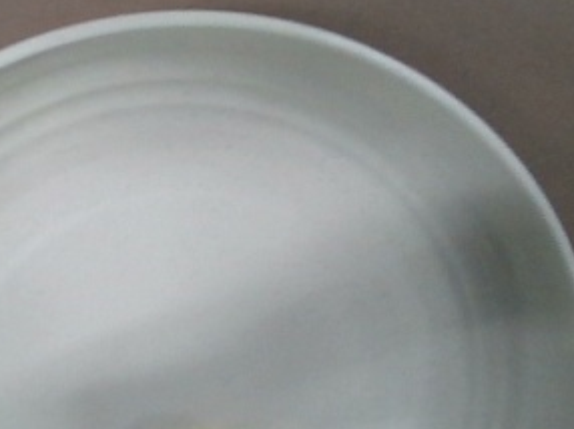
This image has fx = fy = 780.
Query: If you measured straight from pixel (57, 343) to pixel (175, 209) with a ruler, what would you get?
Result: roughly 4.4 cm
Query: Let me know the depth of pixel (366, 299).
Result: roughly 20.0 cm
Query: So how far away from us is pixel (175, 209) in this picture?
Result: roughly 18.4 cm
